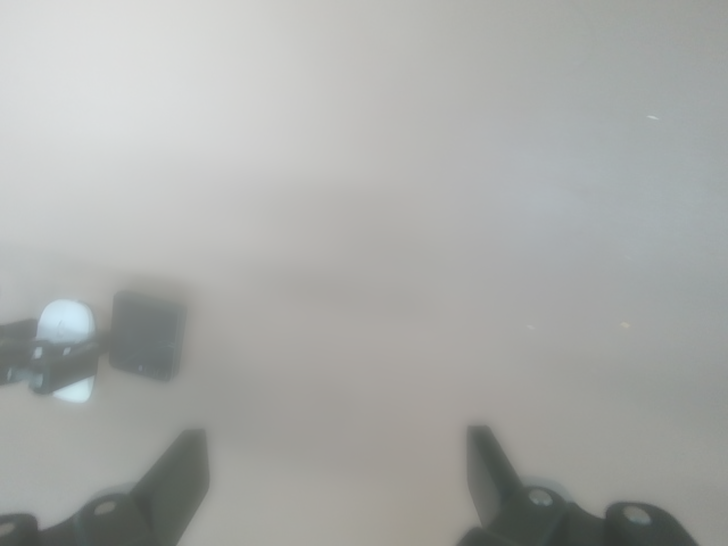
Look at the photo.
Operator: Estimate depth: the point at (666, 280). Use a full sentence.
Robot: The point at (666, 280) appears at a camera distance of 14.9 inches.
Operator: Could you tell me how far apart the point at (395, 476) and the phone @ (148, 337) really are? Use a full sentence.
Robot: The straight-line distance between the point at (395, 476) and the phone @ (148, 337) is 11.3 inches.
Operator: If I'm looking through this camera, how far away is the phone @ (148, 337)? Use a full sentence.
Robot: The distance from the camera to the phone @ (148, 337) is 17.3 inches.
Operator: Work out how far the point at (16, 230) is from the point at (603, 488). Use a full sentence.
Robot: Measured in 3D, the distance from the point at (16, 230) to the point at (603, 488) is 25.5 inches.
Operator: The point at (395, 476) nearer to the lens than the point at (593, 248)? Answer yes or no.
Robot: No
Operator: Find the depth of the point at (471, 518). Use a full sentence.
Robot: Judging by eye, the point at (471, 518) is 17.7 inches from the camera.
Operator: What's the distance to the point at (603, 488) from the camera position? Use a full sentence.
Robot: The distance from the camera to the point at (603, 488) is 16.7 inches.
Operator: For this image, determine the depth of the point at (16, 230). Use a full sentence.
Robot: In camera coordinates, the point at (16, 230) has a depth of 17.9 inches.
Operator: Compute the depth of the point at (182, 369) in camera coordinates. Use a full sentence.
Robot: The point at (182, 369) lies at roughly 18.1 inches from the camera.
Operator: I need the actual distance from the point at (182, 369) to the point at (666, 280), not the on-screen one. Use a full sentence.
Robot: Measured point to point, the point at (182, 369) and the point at (666, 280) are 18.5 inches apart.
